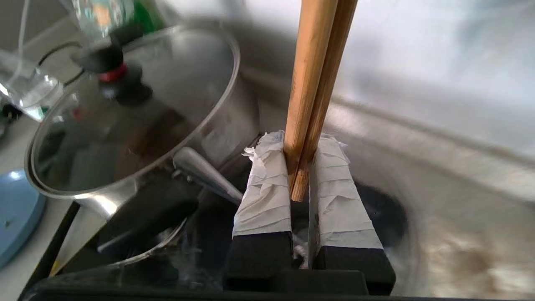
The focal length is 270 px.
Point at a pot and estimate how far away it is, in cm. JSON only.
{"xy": [114, 131], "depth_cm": 30.9}
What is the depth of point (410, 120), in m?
0.302
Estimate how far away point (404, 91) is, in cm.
28.2
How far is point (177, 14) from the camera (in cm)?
45.2
